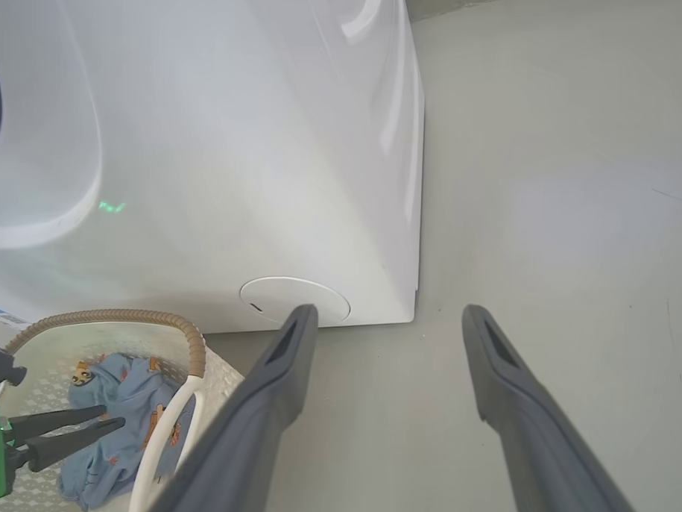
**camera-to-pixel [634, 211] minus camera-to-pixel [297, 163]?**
0.193 m

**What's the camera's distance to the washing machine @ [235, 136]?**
0.203 m

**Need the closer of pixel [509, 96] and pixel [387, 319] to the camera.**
pixel [387, 319]

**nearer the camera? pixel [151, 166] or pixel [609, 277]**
pixel [151, 166]

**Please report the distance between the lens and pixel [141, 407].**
0.394 m

